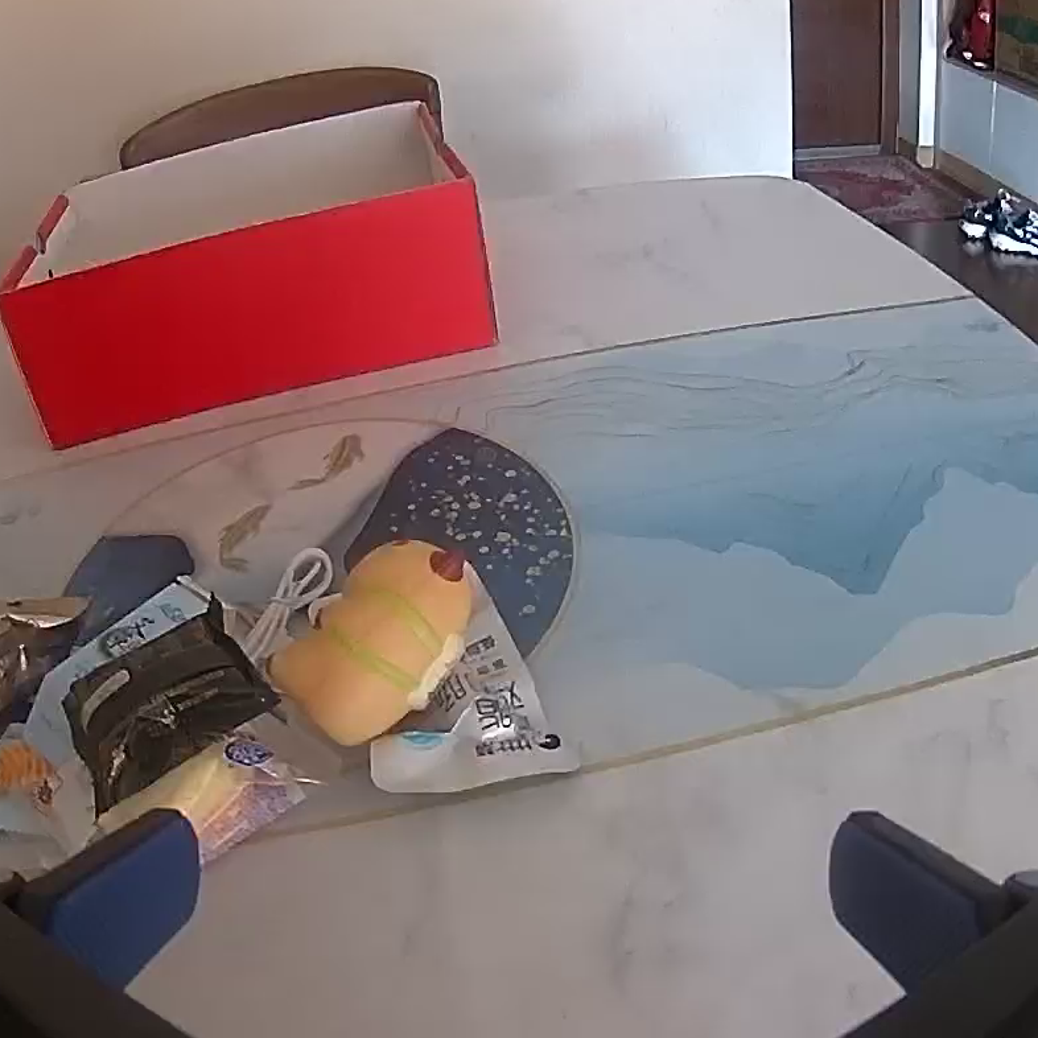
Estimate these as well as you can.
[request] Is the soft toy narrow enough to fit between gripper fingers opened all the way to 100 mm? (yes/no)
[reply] Yes.
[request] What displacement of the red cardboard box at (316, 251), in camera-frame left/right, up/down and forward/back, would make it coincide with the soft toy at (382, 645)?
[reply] 67 mm to the right, 202 mm down and 190 mm back.
